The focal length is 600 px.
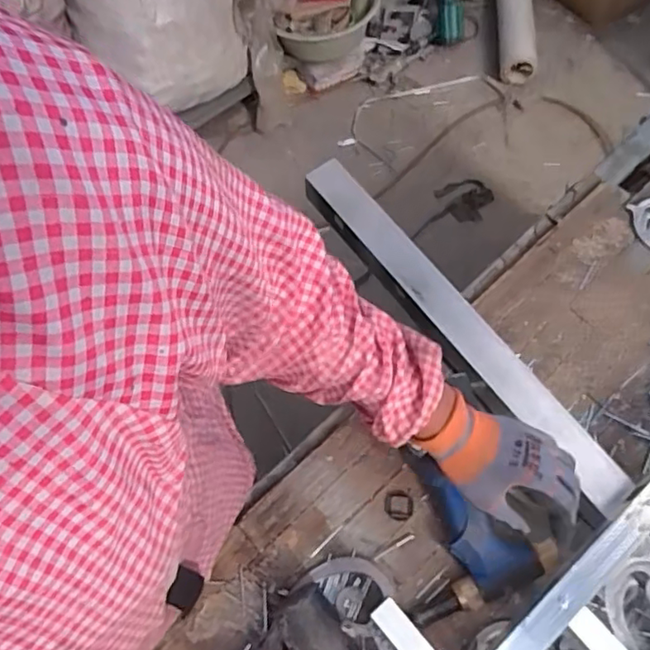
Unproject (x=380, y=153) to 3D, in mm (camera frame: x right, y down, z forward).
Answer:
(163, -500, 1762)

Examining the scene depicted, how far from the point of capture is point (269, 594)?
66.3 centimetres

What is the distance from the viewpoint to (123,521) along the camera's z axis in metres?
0.289

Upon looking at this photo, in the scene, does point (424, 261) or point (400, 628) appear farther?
point (424, 261)

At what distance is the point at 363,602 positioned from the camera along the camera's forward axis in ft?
2.159

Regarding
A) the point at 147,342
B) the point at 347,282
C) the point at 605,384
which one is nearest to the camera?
the point at 147,342

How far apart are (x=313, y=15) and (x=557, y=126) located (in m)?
0.775

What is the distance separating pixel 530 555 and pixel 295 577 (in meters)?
0.255

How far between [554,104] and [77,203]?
187.6 centimetres

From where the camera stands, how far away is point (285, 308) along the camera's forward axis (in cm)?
43.0

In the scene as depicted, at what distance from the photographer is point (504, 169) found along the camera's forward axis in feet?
5.699

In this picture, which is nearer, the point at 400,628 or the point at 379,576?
the point at 400,628

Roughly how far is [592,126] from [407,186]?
0.577 metres

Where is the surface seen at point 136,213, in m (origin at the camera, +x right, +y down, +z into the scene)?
(-0.068, -0.040, 0.218)

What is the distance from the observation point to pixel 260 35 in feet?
5.315

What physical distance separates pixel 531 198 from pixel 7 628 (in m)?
1.669

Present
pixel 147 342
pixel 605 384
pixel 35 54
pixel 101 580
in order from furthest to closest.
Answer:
pixel 605 384, pixel 101 580, pixel 147 342, pixel 35 54

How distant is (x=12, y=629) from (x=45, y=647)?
0.118 ft

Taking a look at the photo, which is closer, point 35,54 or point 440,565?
point 35,54

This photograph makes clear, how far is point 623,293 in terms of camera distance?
2.596 ft

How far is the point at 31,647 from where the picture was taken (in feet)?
0.925

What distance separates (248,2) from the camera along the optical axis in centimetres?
157.5

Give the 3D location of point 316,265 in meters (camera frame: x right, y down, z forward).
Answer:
(-0.006, -0.044, 0.441)
